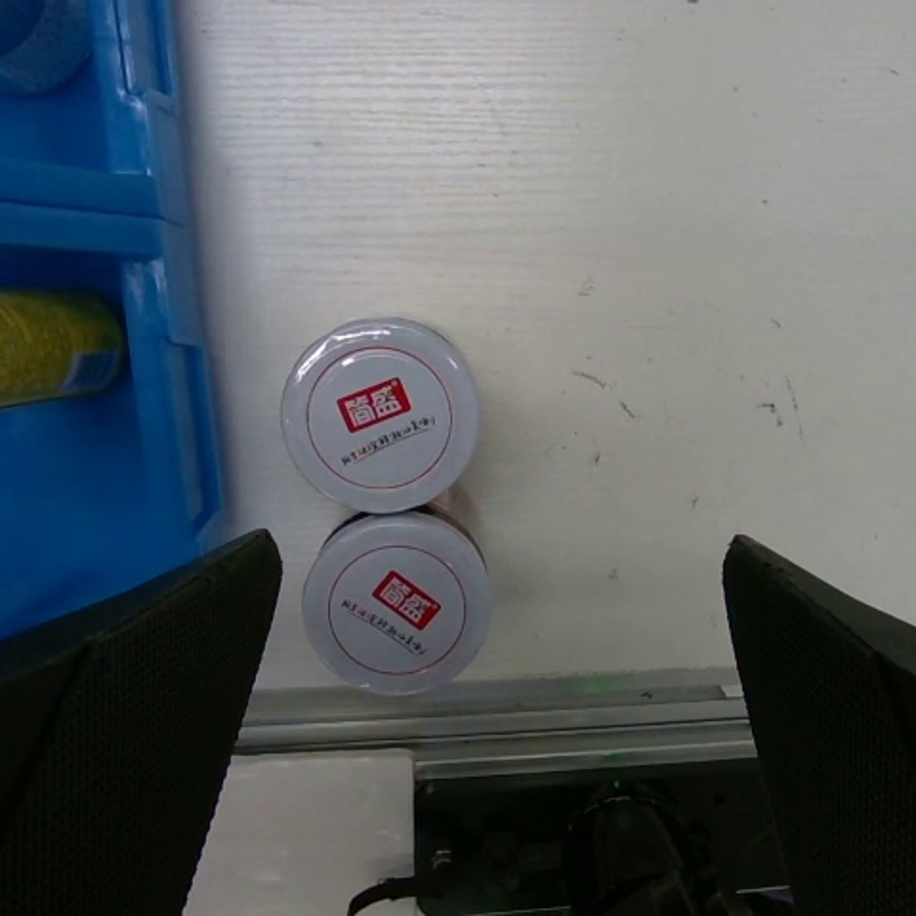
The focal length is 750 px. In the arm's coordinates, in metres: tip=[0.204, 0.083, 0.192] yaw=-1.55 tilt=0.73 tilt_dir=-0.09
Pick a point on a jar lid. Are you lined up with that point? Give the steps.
Jar lid: at (380, 409)
Going straight down, the gripper lands at: (475, 437)
Error right in the image ≈ -0.032 m
Error up in the image ≈ 0.021 m
Image right, in the arm's axes = (cos(yaw), sin(yaw)) = (cos(-1.55), sin(-1.55)) = (0.021, -1.000)
Image up, in the arm's axes = (-sin(yaw), cos(yaw)) = (1.000, 0.021)
Move = error right × image right + error up × image up = -0.032 × (0.021, -1.000) + 0.021 × (1.000, 0.021) = (0.020, 0.032) m
New position = tip + move = (0.204, 0.083) + (0.020, 0.032) = (0.224, 0.115) m
Distance to move = √(0.020² + 0.032²) = 0.038 m
Lined up (within 0.02 m)? 0.038 ≥ 0.02, so no
